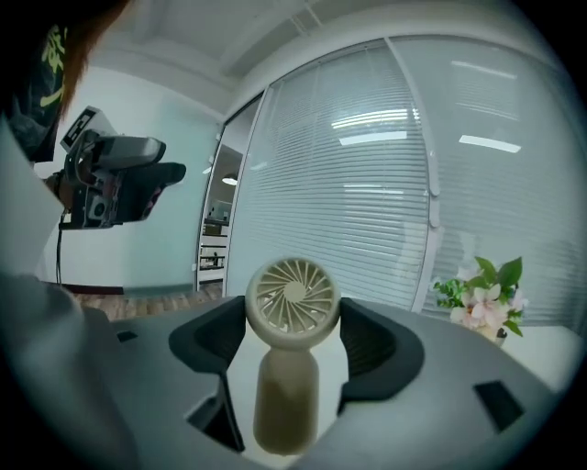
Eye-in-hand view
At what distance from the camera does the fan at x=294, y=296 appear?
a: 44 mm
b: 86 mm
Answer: b: 86 mm
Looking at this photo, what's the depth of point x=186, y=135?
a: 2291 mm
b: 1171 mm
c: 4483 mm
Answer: b: 1171 mm
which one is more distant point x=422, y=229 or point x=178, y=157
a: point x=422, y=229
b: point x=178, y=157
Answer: b: point x=178, y=157
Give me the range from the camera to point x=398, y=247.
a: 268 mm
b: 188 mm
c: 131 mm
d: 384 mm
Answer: d: 384 mm
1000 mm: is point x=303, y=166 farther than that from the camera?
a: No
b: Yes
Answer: a: No
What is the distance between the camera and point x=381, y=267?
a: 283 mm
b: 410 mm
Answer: b: 410 mm
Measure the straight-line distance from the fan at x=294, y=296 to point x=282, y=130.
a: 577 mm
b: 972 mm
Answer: b: 972 mm
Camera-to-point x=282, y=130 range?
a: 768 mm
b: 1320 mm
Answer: a: 768 mm
